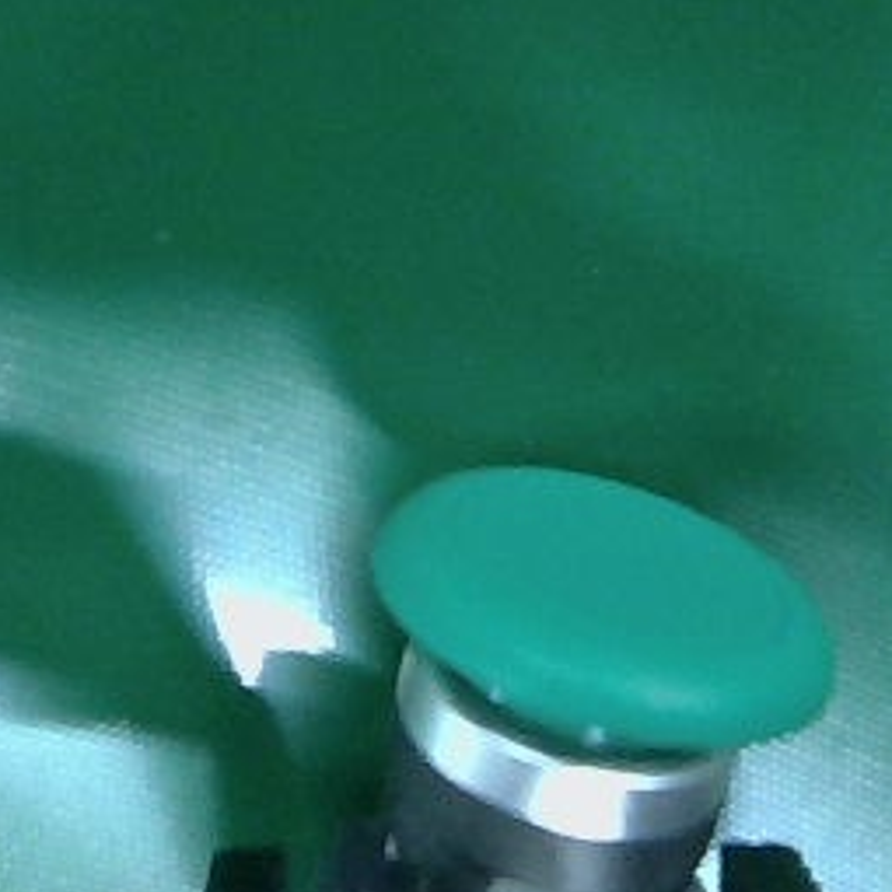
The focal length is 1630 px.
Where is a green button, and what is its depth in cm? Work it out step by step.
Position in the image: (610, 617)
Edge pixels: (399, 512), (809, 717)
Apparent size = sqrt((809 - 399)^2 + (717 - 512)^2) = 458 px
Real size ≈ 3.7 cm
Distance from the camera = focal length * real size / apparent size = 1630 * 3.7 / 458 = 13.2 cm
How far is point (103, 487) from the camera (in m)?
0.142
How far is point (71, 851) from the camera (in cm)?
15.2
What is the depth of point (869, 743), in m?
0.156
